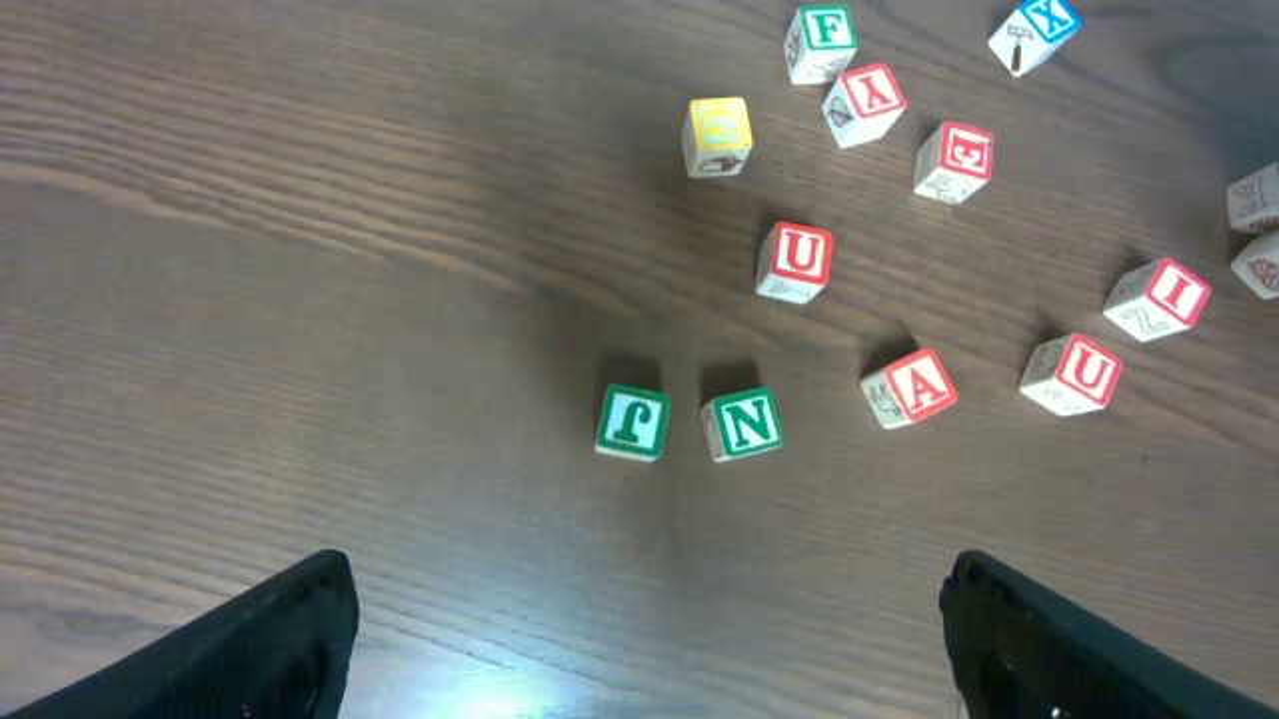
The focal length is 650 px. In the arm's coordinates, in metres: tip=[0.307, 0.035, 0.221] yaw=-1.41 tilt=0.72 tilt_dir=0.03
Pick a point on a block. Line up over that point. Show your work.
Block: pixel (1162, 292)
Spot straight below the gripper: (586, 548)
Error right in the image: about 0.301 m
Error up in the image: about 0.133 m
Image right, in the arm's axes = (cos(yaw), sin(yaw)) = (cos(-1.41), sin(-1.41)) = (0.160, -0.987)
Image up, in the arm's axes = (-sin(yaw), cos(yaw)) = (0.987, 0.160)
Move = error right * image right + error up * image up = 0.301 * (0.160, -0.987) + 0.133 * (0.987, 0.160) = (0.179, -0.276) m
New position = tip + move = (0.307, 0.035) + (0.179, -0.276) = (0.486, -0.241) m
Distance to move = sqrt(0.179^2 + (-0.276)^2) = 0.329 m
Already lined up (within 0.02 m)? 0.329 >= 0.02, so no
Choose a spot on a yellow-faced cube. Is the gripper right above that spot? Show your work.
Yellow-faced cube: pixel (716, 136)
Spot straight below the gripper: (586, 548)
Error right in the image: about 0.060 m
Error up in the image: about 0.210 m
Image right, in the arm's axes = (cos(yaw), sin(yaw)) = (cos(-1.41), sin(-1.41)) = (0.160, -0.987)
Image up, in the arm's axes = (-sin(yaw), cos(yaw)) = (0.987, 0.160)
Move = error right * image right + error up * image up = 0.060 * (0.160, -0.987) + 0.210 * (0.987, 0.160) = (0.217, -0.026) m
New position = tip + move = (0.307, 0.035) + (0.217, -0.026) = (0.524, 0.009) m
Distance to move = sqrt(0.217^2 + (-0.026)^2) = 0.219 m
Lined up (within 0.02 m)? 0.219 >= 0.02, so no
